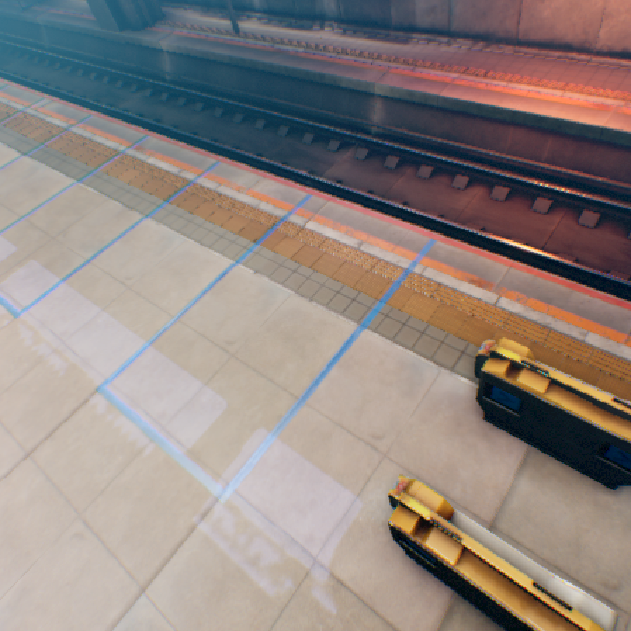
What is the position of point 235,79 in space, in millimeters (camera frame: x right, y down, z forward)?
(-2781, -8376, 15877)

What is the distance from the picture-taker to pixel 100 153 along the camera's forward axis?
12756 mm

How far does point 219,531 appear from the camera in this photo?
592 centimetres

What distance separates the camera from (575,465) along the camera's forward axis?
5330 millimetres

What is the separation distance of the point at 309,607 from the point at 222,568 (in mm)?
1178

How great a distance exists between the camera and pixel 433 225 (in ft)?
32.7

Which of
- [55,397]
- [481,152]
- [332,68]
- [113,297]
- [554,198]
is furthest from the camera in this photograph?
[332,68]

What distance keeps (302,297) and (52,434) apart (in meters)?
4.49

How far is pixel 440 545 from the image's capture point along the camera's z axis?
4083 mm

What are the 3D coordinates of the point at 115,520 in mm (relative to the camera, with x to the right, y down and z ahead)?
(-2647, 2736, 6322)

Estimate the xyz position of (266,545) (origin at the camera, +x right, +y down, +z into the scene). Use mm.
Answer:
(-584, 2830, 5694)

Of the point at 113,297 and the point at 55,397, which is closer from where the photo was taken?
the point at 55,397

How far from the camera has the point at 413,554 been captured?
4.93 metres

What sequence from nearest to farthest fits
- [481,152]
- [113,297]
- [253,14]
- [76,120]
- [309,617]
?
[309,617] → [113,297] → [481,152] → [76,120] → [253,14]

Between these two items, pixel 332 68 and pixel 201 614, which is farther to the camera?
pixel 332 68

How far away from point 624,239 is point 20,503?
1156 cm

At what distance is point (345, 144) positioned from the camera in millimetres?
12896

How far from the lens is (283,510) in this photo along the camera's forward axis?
5.90m

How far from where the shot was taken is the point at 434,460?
230 inches

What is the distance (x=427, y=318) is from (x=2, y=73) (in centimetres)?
2424

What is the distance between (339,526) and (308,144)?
10.9m

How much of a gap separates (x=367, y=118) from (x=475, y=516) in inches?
444

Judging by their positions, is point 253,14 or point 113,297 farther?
point 253,14
